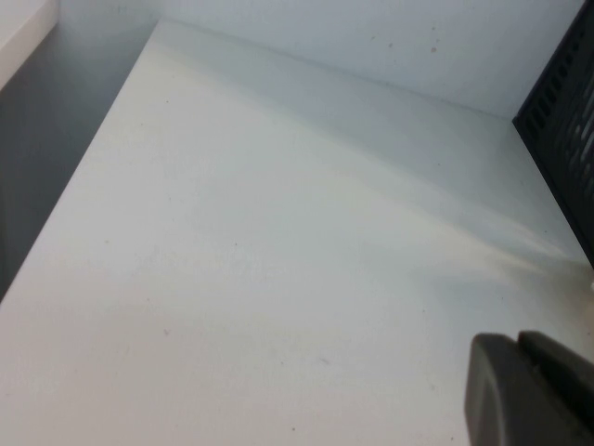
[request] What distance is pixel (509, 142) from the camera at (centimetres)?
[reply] Looks like 58.4 centimetres.
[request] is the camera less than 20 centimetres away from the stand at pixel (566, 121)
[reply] nope
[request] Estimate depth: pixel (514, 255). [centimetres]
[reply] Close to 43.2 centimetres.
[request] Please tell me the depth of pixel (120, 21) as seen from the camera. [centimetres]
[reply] Depth: 54.7 centimetres.
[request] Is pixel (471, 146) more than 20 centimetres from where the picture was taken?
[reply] yep
